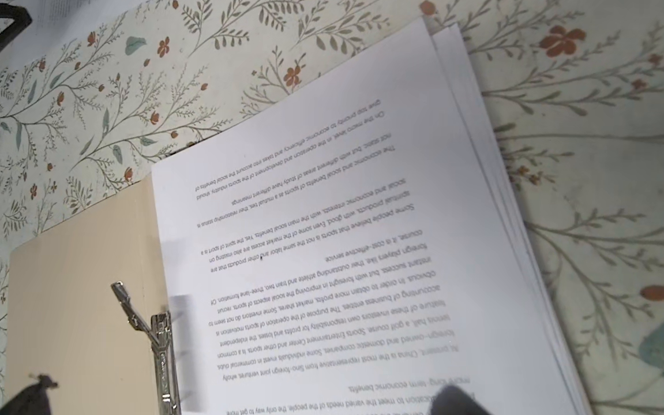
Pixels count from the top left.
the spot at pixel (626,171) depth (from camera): 7.3 inches
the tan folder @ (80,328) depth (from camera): 12.4 inches
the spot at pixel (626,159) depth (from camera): 7.3 inches
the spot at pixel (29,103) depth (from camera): 16.1 inches
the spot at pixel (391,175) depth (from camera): 8.6 inches
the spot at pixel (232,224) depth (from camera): 10.1 inches
